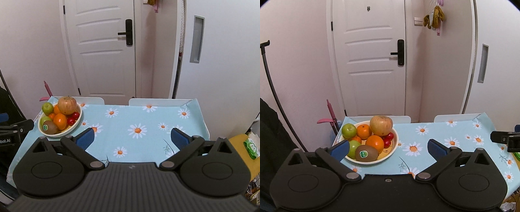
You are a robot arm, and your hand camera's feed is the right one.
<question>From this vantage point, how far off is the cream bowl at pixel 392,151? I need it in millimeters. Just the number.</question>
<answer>344</answer>
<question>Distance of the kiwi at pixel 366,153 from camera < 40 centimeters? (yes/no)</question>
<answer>Yes</answer>
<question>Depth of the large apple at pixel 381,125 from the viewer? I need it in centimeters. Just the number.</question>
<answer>36.1</answer>
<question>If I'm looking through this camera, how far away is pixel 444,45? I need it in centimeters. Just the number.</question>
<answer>64.5</answer>
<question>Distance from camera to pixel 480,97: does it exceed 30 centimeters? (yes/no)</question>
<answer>Yes</answer>
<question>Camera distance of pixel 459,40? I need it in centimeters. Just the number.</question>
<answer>46.2</answer>
